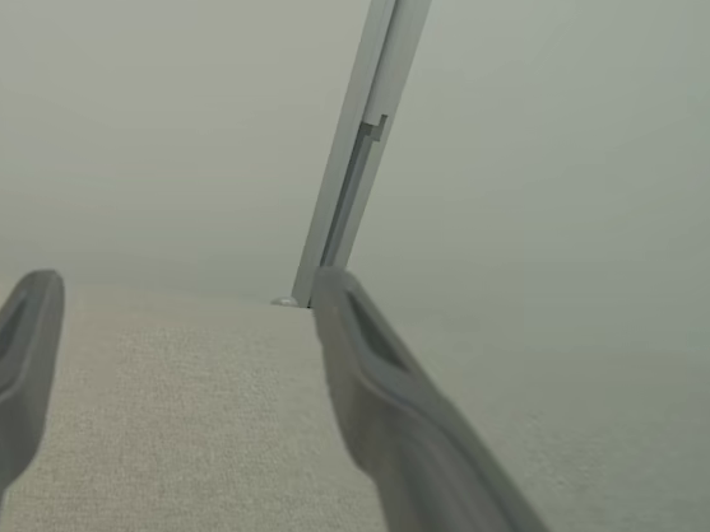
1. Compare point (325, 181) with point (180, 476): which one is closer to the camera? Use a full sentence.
Between point (180, 476) and point (325, 181), the nearer to the camera turns out to be point (180, 476).
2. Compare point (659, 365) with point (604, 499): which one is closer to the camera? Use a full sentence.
Between point (604, 499) and point (659, 365), the nearer to the camera turns out to be point (604, 499).
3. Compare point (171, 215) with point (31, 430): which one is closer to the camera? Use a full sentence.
Between point (31, 430) and point (171, 215), the nearer to the camera turns out to be point (31, 430).
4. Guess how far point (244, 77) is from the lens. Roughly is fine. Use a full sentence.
Seen from the camera, point (244, 77) lies at a depth of 0.70 meters.
